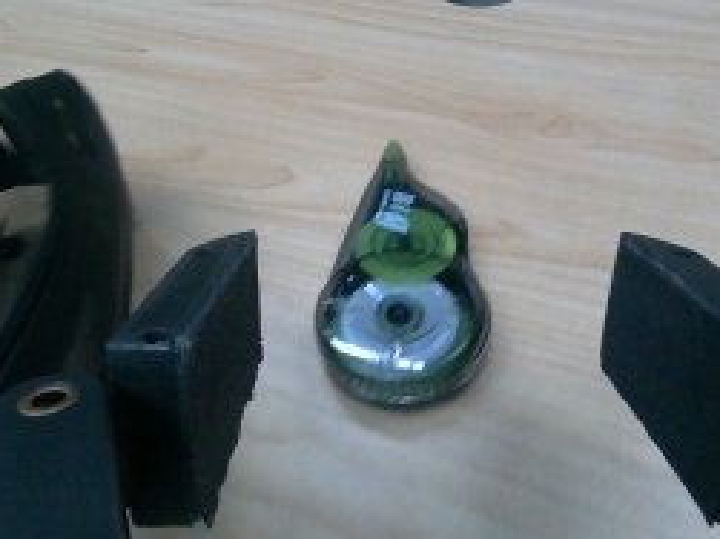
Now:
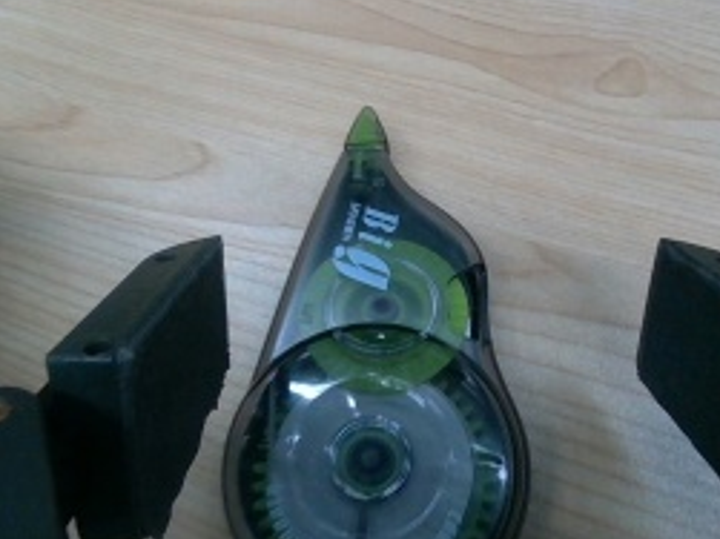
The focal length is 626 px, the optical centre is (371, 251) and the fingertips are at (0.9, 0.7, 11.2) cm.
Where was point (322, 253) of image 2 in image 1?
[368, 218]
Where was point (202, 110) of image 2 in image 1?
[284, 148]
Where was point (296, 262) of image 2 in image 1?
[350, 227]
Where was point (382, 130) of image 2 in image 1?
[403, 152]
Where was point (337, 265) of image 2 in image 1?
[377, 222]
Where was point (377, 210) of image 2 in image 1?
[401, 192]
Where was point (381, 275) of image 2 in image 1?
[403, 225]
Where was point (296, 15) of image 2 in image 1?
[344, 92]
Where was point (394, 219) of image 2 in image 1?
[411, 196]
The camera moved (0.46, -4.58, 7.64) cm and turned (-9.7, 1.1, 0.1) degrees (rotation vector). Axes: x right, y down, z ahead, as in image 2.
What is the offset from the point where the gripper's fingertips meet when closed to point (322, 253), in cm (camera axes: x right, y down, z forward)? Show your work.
In image 1: (368, 218)
Lens distortion: small
With the camera's turn undone = (368, 218) rotated by (9.7, -1.1, -0.1) degrees = (356, 110)
Shift in y = 110 - 253 = -143 px
Pixels from centre = 110 - 251 = -141 px
Depth = (focal length · move down - pixels from centre · move ahead) / shift = (626 · (-4.58) - (-141) · 7.64) / (-143) = (-2867.08 - (-1077.24)) / (-143) = -1789.84 / (-143) = 12.5 cm
Right of the camera = (x - centre x) · depth / focal length = (322 - 371) · 12.5 / 626 = -1.0 cm
Down from the camera = (y - centre y) · depth / focal length = (253 - 251) · 12.5 / 626 = 0.0 cm
From the fingertips = (right, down, depth) - fingertips = (-1.0, 0.0, 12.5) - (0.9, 0.7, 11.2) = (-1.9, -0.7, 1.3) cm
Between the fingers? maybe
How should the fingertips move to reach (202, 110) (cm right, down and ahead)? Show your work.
In image 1: (284, 148)
Lens distortion: small
With the camera's turn undone = (284, 148) rotated by (9.7, -1.1, -0.1) degrees = (267, 35)
Shift in y = 35 - 110 = -75 px
Pixels from centre = 35 - 251 = -216 px
Depth = (focal length · move down - pixels from centre · move ahead) / shift = (626 · (-4.58) - (-216) · 7.64) / (-75) = (-2867.08 - (-1650.24)) / (-75) = -1216.84 / (-75) = 16.2 cm
Right of the camera = (x - centre x) · depth / focal length = (202 - 371) · 16.2 / 626 = -4.4 cm
Down from the camera = (y - centre y) · depth / focal length = (110 - 251) · 16.2 / 626 = -3.6 cm
From the fingertips = (right, down, depth) - fingertips = (-4.4, -3.6, 16.2) - (0.9, 0.7, 11.2) = (-5.3, -4.3, 5.0) cm
Between the fingers? no
